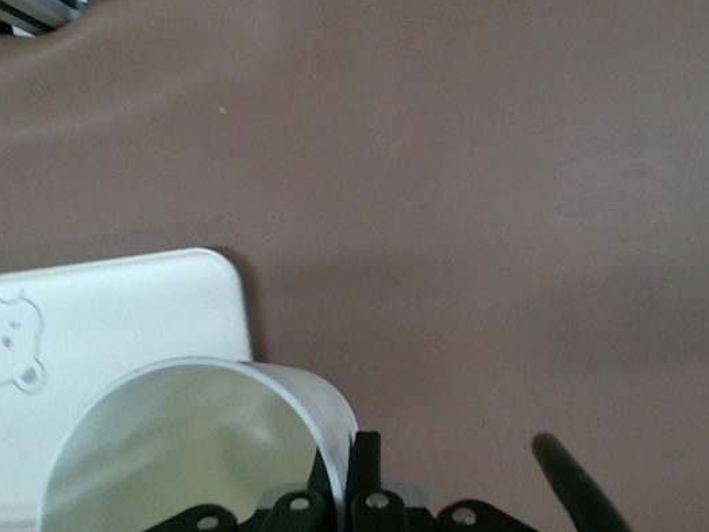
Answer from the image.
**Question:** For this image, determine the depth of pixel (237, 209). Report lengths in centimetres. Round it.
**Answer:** ~41 centimeters

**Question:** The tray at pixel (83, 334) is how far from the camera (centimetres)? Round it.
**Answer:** ~44 centimeters

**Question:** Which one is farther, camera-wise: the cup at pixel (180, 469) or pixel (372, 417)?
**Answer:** Pixel (372, 417)

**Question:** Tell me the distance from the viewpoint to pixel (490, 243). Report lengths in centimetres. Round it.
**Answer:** ~38 centimeters

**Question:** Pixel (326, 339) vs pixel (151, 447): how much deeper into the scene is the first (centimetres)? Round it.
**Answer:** ~23 centimeters

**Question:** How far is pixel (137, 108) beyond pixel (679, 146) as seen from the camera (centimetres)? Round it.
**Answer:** ~8 centimeters

